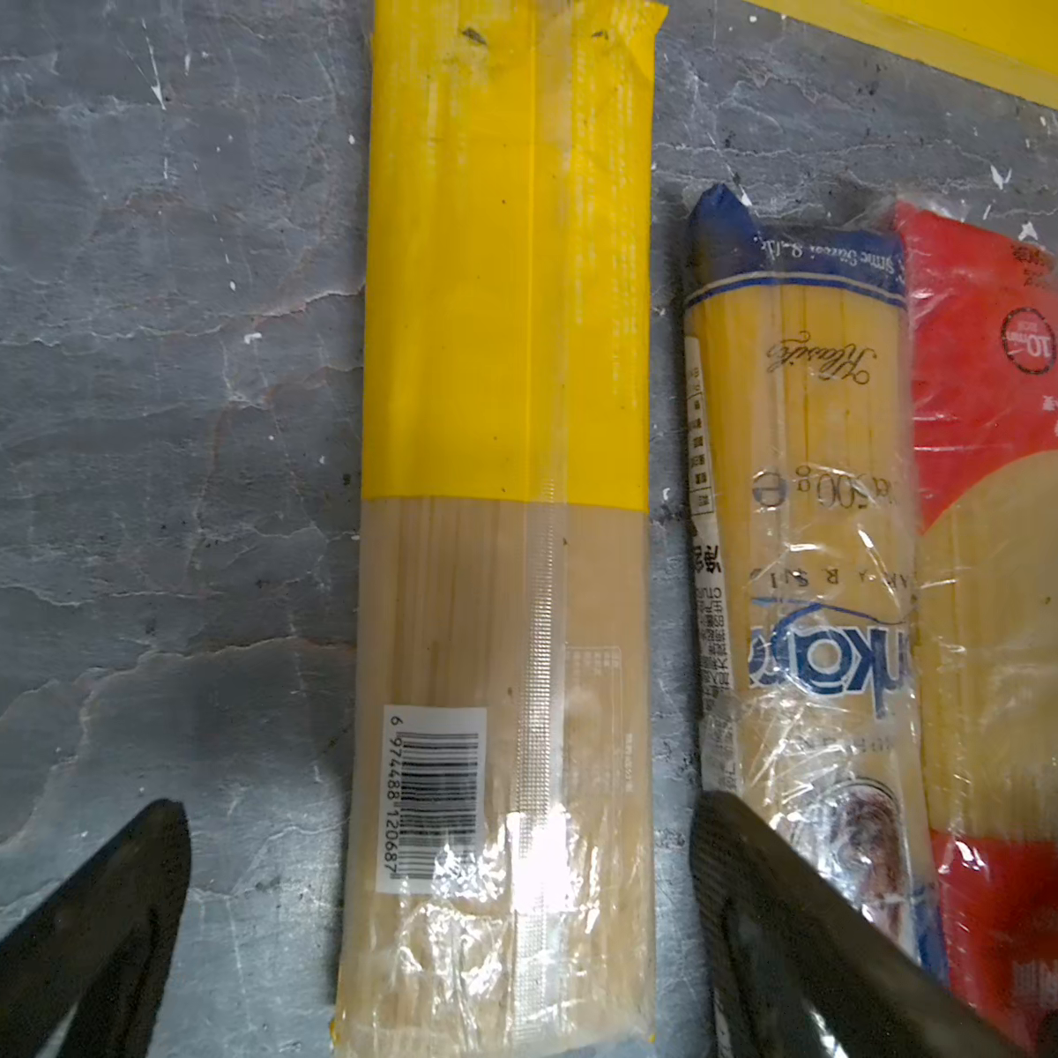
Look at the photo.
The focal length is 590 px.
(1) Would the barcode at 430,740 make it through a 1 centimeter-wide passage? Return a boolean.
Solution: false
